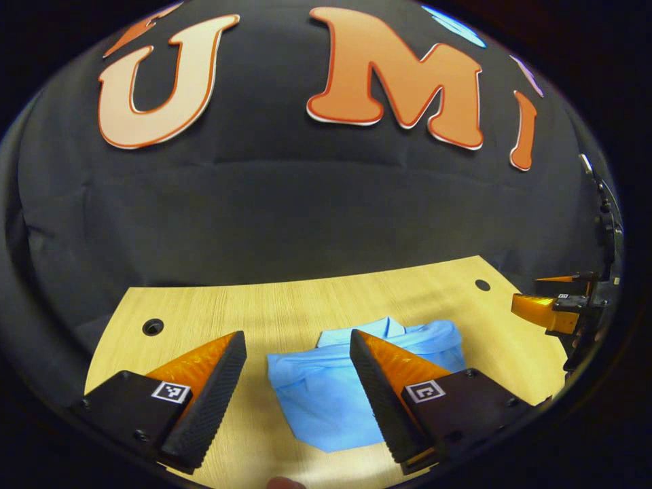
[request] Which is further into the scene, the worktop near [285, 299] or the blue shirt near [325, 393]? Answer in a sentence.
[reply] I'd go with the worktop.
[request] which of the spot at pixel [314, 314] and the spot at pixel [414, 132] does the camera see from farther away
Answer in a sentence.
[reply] The spot at pixel [314, 314], it's more distant.
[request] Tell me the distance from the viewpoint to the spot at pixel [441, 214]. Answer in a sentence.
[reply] It's 44.3 centimeters away.
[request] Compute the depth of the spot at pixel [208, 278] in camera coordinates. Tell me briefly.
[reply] Around 43.2 centimeters.
